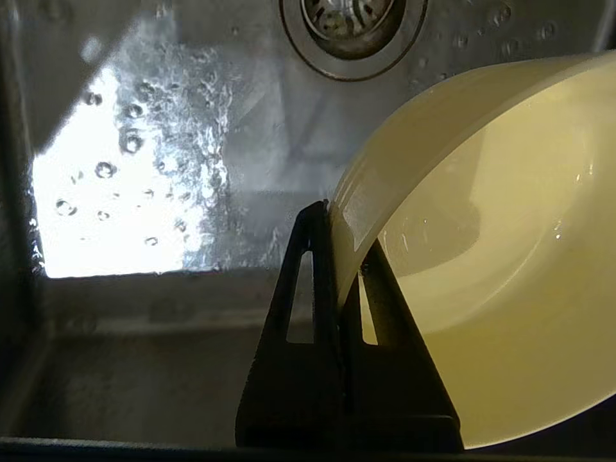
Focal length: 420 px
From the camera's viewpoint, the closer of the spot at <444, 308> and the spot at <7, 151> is the spot at <444, 308>.
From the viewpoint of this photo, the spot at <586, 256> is 0.16 m away.
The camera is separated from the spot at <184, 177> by 0.32 m.
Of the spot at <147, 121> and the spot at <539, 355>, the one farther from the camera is the spot at <147, 121>.
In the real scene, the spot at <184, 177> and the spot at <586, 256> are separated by 0.26 m, point to point.
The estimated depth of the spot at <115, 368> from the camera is 0.30 m.
